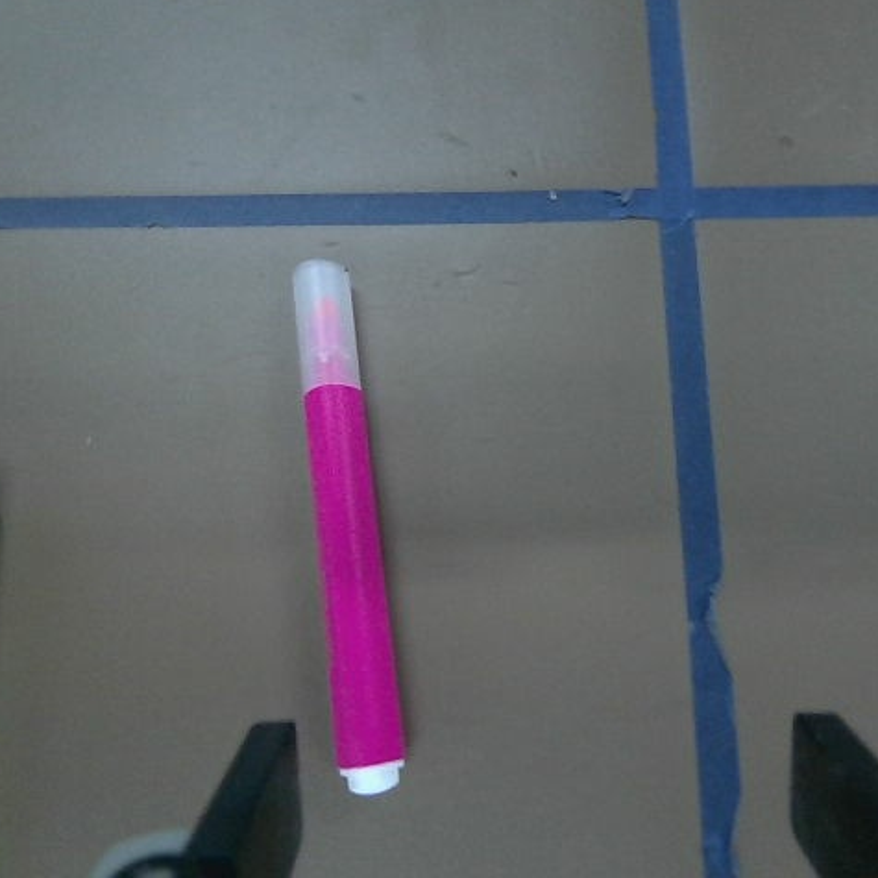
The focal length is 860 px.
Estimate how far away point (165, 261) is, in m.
0.24
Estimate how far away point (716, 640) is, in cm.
21.2
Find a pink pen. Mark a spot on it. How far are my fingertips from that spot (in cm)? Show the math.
Where the fingertips would meet: at (540, 743), depth ≈ 16.0 cm
Pink pen: at (365, 688), depth ≈ 20.2 cm
Ahead = object depth - fingertip depth = 20.2 - 16.0 = 4.2 cm
Right of the fingertips ≈ -3.8 cm
Down from the fingertips ≈ 0.2 cm
Total distance = √(ahead² + right² + down²) = √(4.2² + (-3.8)² + 0.2²) = 5.7 cm
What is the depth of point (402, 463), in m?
0.23
